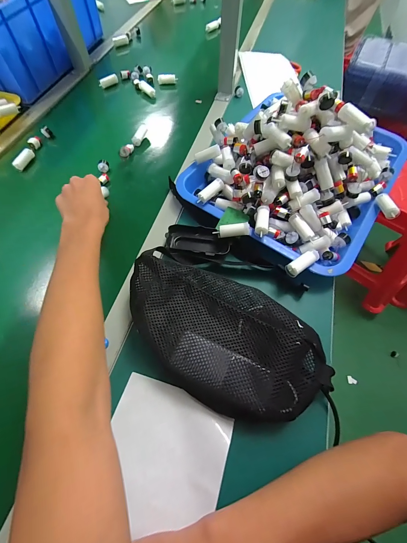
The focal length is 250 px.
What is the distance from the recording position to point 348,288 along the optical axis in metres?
1.174

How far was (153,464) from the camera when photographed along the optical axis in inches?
11.70

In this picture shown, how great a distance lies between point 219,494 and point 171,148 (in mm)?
639

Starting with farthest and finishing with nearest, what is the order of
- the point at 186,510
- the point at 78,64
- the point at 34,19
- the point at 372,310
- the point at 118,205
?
the point at 372,310 > the point at 78,64 > the point at 34,19 > the point at 118,205 > the point at 186,510

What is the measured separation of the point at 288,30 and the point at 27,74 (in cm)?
94.3

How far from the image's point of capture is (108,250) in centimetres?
48.0

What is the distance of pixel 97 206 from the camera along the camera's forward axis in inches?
15.17

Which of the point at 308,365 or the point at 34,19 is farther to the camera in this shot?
the point at 34,19

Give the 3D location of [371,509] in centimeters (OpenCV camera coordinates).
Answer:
(16.7, 23.6, 24.6)

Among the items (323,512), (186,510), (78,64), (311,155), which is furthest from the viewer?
(78,64)

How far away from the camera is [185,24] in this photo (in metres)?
1.142

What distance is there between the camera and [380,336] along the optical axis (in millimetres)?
1151

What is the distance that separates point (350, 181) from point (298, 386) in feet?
1.212

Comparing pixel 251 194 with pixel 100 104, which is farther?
pixel 100 104

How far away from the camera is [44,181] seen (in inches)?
21.73

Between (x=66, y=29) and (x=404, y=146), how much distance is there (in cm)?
91.2

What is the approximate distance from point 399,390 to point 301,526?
3.939 feet

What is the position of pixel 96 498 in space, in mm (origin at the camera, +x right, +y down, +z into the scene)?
(-68, 145, 158)

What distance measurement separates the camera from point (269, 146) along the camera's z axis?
430 millimetres

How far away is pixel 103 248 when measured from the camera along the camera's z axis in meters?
0.481

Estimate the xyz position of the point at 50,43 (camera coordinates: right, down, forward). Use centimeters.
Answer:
(-42.0, -62.5, 67.9)

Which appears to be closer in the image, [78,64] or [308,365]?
[308,365]

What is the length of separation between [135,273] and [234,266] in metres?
0.169
